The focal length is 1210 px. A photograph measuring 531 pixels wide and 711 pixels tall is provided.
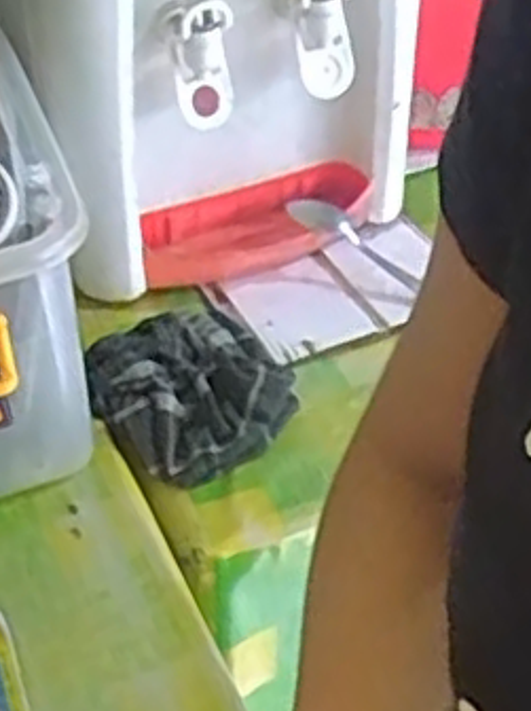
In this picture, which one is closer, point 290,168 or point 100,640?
point 100,640

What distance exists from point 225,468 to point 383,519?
42.1 centimetres

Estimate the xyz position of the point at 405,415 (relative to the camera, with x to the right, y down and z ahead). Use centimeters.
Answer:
(5.0, 2.1, 43.2)

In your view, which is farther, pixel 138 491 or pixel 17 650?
pixel 138 491

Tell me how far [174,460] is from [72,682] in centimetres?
18.6

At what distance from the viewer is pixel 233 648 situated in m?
0.842

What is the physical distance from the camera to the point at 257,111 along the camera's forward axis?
0.992 m

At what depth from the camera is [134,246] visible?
1.009m

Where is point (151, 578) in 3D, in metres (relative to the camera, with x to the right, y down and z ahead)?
(-0.070, 0.137, 0.751)

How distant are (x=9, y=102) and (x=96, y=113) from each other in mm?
67

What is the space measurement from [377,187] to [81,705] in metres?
0.534

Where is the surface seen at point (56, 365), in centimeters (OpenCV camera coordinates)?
(-13.3, 0.6, 77.5)

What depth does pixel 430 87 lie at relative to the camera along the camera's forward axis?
112.6cm

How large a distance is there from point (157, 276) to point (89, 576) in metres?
0.336

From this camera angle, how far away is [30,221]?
67.7 centimetres

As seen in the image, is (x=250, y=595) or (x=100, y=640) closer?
(x=100, y=640)

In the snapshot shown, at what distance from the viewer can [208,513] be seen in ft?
2.672

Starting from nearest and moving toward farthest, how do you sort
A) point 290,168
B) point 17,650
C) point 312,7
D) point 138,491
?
point 17,650 < point 138,491 < point 312,7 < point 290,168

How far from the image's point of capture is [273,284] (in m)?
1.012

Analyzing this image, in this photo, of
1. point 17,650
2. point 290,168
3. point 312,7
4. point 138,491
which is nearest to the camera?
point 17,650

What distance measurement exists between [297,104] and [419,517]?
65.6 cm

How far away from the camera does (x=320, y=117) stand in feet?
3.435

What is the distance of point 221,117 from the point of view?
3.073ft
